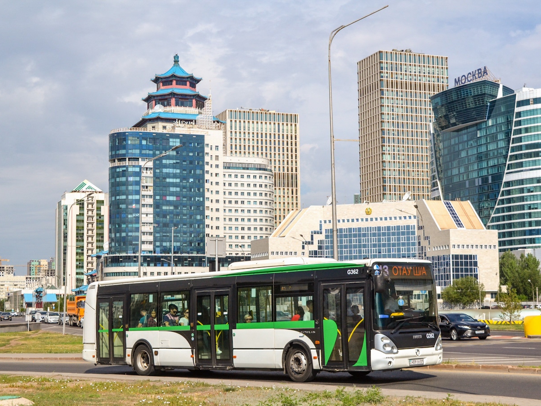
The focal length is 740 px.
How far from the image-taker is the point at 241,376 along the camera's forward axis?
20.7 m

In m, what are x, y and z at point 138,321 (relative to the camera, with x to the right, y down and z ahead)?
(-4.05, 3.63, 22.62)

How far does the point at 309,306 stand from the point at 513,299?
49545 mm

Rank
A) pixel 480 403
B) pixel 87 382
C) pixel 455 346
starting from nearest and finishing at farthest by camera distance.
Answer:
pixel 480 403, pixel 87 382, pixel 455 346

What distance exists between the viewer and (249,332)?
19491 millimetres

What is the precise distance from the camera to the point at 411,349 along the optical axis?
1731 centimetres

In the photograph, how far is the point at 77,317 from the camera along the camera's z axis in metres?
75.6

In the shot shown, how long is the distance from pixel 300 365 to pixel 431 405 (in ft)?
20.1

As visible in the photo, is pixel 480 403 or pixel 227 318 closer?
pixel 480 403

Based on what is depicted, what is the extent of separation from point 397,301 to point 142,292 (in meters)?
8.65

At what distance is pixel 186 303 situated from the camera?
21263mm

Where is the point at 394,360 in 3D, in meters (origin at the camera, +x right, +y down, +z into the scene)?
(2.87, 3.64, 16.98)

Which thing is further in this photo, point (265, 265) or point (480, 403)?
point (265, 265)

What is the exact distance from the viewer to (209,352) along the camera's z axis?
806 inches

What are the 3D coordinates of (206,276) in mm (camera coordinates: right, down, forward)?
(-1814, 2083, 20865)

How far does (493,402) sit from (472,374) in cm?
631

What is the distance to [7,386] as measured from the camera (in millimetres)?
17744

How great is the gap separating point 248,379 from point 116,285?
6.30 metres

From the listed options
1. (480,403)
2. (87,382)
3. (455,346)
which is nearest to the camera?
(480,403)

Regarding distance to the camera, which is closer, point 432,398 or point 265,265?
point 432,398

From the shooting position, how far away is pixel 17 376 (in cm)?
2033

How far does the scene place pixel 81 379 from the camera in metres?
19.7

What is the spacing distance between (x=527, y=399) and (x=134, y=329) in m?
12.9
